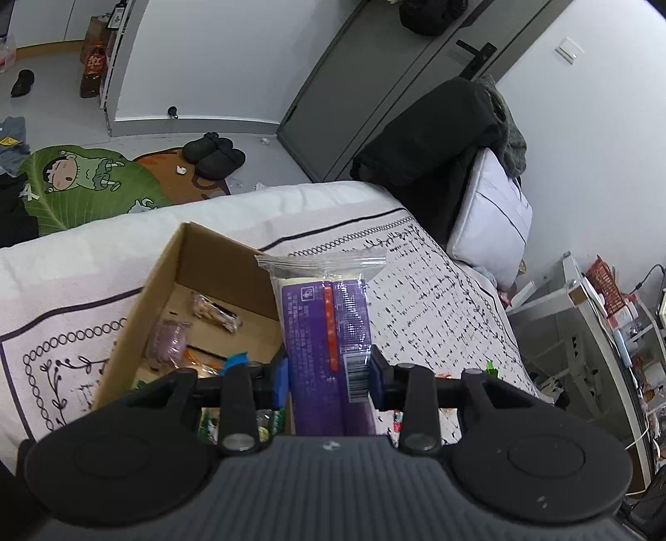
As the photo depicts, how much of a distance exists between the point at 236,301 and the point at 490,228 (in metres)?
0.597

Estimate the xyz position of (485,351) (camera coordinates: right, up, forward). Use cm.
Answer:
(29.9, -14.3, 53.2)

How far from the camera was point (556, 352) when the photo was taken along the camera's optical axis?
80.6cm

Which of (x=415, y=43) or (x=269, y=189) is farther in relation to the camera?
(x=415, y=43)

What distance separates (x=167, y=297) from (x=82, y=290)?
9.9 cm

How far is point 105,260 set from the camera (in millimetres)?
278

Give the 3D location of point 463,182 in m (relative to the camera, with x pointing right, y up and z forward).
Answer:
(0.297, 0.212, 0.621)

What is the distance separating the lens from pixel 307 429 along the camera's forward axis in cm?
11.9

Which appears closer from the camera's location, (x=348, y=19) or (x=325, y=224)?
(x=325, y=224)

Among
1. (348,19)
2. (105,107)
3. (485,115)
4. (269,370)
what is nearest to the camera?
(269,370)

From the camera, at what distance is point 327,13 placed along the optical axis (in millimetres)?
1002

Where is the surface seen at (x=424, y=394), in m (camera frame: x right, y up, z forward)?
(0.027, -0.033, 0.082)

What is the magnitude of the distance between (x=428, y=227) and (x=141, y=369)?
2.036 feet

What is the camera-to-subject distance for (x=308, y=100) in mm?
1370

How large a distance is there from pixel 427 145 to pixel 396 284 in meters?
0.320

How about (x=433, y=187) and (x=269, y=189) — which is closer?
(x=269, y=189)

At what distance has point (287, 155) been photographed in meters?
1.489

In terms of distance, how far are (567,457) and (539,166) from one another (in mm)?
1083

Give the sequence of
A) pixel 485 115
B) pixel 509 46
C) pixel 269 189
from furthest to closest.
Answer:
pixel 509 46 > pixel 485 115 > pixel 269 189

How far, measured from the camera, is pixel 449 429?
375 mm

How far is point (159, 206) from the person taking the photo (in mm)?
877

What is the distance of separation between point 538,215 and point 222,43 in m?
1.322

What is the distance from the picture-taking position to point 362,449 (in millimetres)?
58
